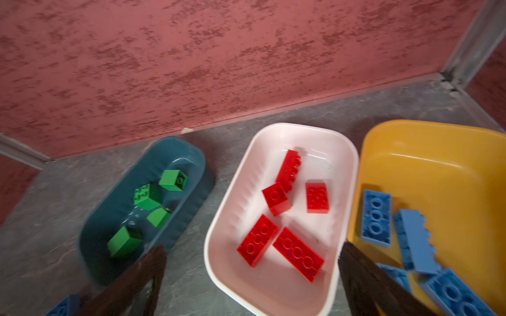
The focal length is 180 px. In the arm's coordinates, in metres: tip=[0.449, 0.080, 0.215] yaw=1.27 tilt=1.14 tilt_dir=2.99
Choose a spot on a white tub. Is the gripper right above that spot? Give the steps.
White tub: pixel (271, 289)
Going straight down, the gripper lands at: (292, 280)
Error right in the picture ~ -0.030 m
Error up in the picture ~ -0.009 m
Picture right, in the arm's axes = (cos(yaw), sin(yaw)) = (cos(1.27), sin(1.27)) = (0.296, 0.955)
Picture up, in the arm's axes = (-sin(yaw), cos(yaw)) = (-0.955, 0.296)
Move = error right * picture right + error up * picture up = -0.030 * (0.296, 0.955) + (-0.009) * (-0.955, 0.296) = (0.000, -0.031) m
Target = tip + move = (0.449, 0.080) + (0.000, -0.031) = (0.449, 0.049) m
Distance to move = sqrt(0.000**2 + (-0.031)**2) = 0.031 m
Lined up (within 0.02 m)? 0.031 >= 0.02, so no
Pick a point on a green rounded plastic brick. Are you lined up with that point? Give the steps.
Green rounded plastic brick: pixel (174, 179)
Going straight down, the gripper lands at: (292, 280)
Error right in the picture ~ -0.204 m
Error up in the picture ~ 0.162 m
Picture right, in the arm's axes = (cos(yaw), sin(yaw)) = (cos(1.27), sin(1.27)) = (0.296, 0.955)
Picture up, in the arm's axes = (-sin(yaw), cos(yaw)) = (-0.955, 0.296)
Move = error right * picture right + error up * picture up = -0.204 * (0.296, 0.955) + 0.162 * (-0.955, 0.296) = (-0.215, -0.147) m
Target = tip + move = (0.449, 0.080) + (-0.215, -0.147) = (0.234, -0.067) m
Distance to move = sqrt((-0.215)**2 + (-0.147)**2) = 0.260 m
Lined up (within 0.02 m)? 0.260 >= 0.02, so no
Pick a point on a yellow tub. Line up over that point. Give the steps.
Yellow tub: pixel (438, 165)
Going straight down, the gripper lands at: (292, 280)
Error right in the picture ~ 0.234 m
Error up in the picture ~ 0.126 m
Picture right, in the arm's axes = (cos(yaw), sin(yaw)) = (cos(1.27), sin(1.27)) = (0.296, 0.955)
Picture up, in the arm's axes = (-sin(yaw), cos(yaw)) = (-0.955, 0.296)
Move = error right * picture right + error up * picture up = 0.234 * (0.296, 0.955) + 0.126 * (-0.955, 0.296) = (-0.051, 0.261) m
Target = tip + move = (0.449, 0.080) + (-0.051, 0.261) = (0.398, 0.341) m
Distance to move = sqrt((-0.051)**2 + 0.261**2) = 0.266 m
Lined up before moving (within 0.02 m)? 0.266 >= 0.02, so no
